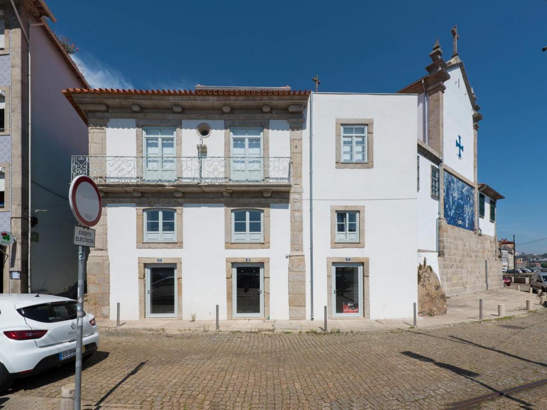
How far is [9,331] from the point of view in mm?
5011

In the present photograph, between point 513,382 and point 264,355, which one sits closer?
point 513,382

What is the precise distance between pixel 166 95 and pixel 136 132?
187 centimetres

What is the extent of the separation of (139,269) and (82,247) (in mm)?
8041

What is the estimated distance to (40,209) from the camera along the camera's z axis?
12715 mm

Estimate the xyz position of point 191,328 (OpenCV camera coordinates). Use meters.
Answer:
(-2.62, 3.94, 9.91)

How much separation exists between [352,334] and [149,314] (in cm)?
720

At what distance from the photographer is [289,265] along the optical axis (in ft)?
36.9

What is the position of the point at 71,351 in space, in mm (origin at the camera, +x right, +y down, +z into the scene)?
(-3568, 2584, 5533)

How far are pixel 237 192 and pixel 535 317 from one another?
1264cm

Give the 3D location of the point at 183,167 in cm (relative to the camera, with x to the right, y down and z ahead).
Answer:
(-337, -141, 1160)

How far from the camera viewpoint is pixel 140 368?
619 cm

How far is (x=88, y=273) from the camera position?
36.5ft

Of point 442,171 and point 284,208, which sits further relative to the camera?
point 442,171

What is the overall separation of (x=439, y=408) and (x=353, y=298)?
275 inches

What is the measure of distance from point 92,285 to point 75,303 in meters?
5.64

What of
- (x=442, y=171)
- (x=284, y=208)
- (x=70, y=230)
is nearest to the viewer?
(x=284, y=208)

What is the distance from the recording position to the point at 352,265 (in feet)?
37.9

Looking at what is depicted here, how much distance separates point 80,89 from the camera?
426 inches

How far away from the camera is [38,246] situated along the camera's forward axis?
1257 cm

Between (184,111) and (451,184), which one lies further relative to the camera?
(451,184)

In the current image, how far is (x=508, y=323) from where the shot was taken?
10.7 meters

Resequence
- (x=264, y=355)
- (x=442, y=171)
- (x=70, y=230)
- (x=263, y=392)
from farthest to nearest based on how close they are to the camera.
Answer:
(x=442, y=171), (x=70, y=230), (x=264, y=355), (x=263, y=392)
